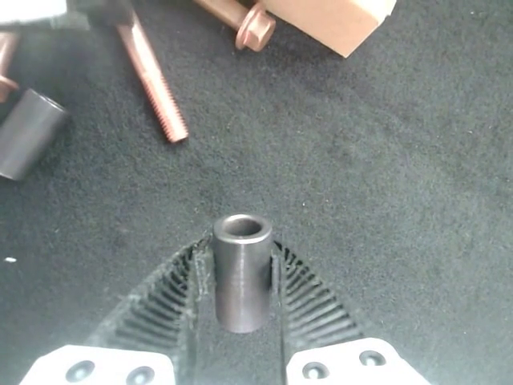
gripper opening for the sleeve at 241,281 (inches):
0.7
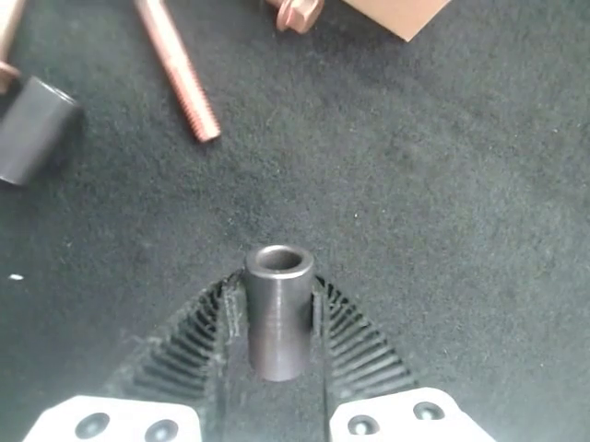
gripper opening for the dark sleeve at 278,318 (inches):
0.7
